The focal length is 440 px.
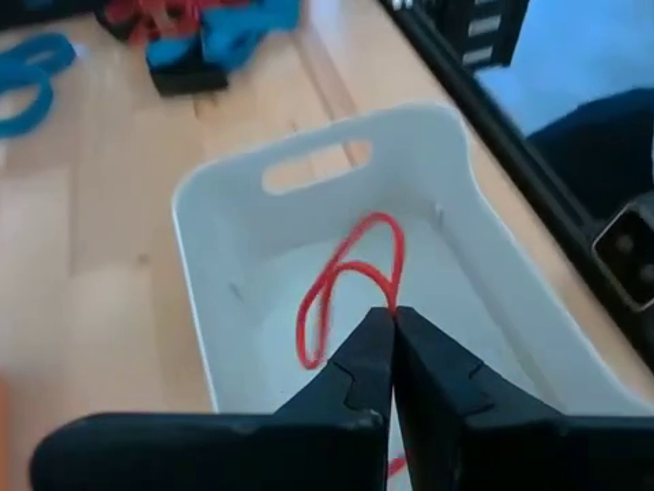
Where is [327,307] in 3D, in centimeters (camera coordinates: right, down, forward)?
(0.1, 3.4, 24.1)

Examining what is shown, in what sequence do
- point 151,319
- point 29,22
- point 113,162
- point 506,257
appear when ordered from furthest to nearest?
point 29,22, point 113,162, point 151,319, point 506,257

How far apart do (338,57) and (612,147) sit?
0.399 meters

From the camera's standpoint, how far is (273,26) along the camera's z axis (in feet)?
1.258

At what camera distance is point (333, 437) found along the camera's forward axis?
0.034 m

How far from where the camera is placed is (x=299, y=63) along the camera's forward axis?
37.4 cm

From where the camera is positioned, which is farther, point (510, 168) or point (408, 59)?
point (408, 59)

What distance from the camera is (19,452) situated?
217 millimetres

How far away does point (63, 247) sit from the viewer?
0.936ft

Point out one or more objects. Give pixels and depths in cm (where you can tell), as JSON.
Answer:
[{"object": "whitish basket", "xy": [323, 259], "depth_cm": 26.1}, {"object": "red band", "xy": [352, 265]}]

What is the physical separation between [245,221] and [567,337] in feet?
0.521

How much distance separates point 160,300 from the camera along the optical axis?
0.846 feet

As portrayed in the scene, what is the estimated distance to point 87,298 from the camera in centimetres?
26.3

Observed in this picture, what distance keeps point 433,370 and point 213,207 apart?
160 millimetres

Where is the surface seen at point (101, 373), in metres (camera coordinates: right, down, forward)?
(-0.118, 0.067, 0.237)

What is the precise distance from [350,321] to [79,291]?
161 mm

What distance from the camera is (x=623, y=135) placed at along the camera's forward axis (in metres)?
0.550

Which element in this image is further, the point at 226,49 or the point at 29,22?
the point at 29,22
